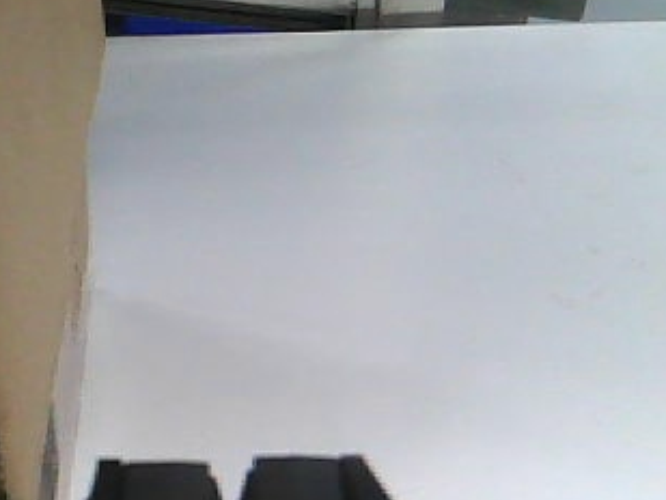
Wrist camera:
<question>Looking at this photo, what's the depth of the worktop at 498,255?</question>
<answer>482 millimeters</answer>
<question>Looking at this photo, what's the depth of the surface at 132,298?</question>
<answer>442 millimeters</answer>
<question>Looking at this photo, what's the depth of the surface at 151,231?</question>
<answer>489 millimeters</answer>
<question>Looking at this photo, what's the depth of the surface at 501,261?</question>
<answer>478 millimeters</answer>
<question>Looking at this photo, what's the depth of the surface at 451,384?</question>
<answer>401 millimeters</answer>
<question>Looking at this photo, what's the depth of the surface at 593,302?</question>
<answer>452 millimeters</answer>
